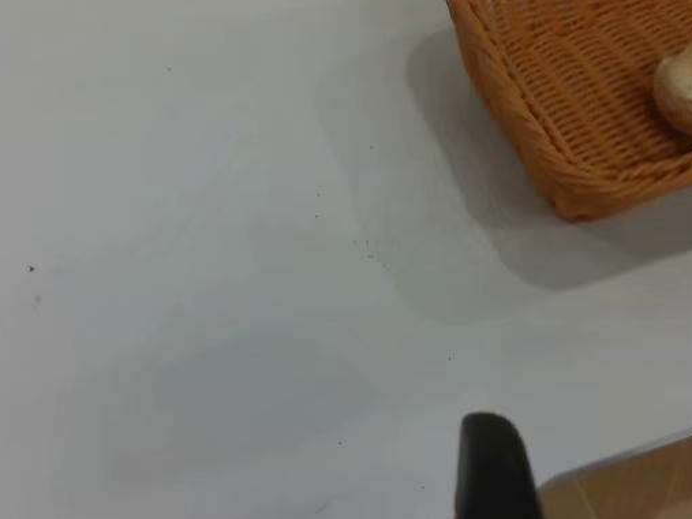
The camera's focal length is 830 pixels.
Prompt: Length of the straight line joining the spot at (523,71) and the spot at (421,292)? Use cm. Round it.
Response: Estimated: 16 centimetres.

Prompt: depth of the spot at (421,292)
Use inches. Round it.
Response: Roughly 18 inches.

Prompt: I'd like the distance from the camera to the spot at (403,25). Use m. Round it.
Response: Its depth is about 0.56 metres.

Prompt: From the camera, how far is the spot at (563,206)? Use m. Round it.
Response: I'd estimate 0.46 metres.

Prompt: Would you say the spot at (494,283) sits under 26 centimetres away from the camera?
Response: no

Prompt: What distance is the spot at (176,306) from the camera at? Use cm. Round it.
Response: Maybe 46 centimetres.

